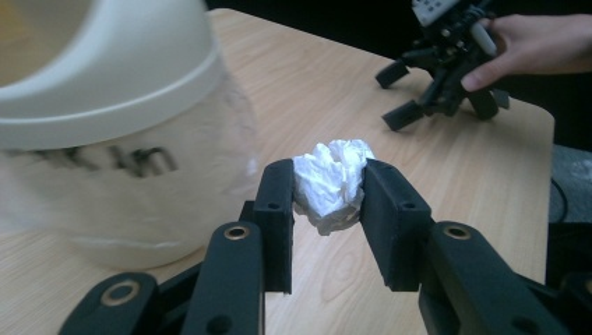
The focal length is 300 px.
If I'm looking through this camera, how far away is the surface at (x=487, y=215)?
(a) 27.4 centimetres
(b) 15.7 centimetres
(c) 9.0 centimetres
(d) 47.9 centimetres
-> a
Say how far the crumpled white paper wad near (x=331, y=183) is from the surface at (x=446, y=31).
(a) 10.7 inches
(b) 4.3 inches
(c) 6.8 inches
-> a
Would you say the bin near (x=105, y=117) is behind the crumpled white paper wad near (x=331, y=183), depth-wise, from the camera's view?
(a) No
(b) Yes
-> b
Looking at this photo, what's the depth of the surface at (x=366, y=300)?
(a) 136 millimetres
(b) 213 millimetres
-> b
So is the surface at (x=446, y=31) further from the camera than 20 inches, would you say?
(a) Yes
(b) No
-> b
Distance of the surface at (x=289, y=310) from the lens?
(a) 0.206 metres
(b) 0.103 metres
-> a
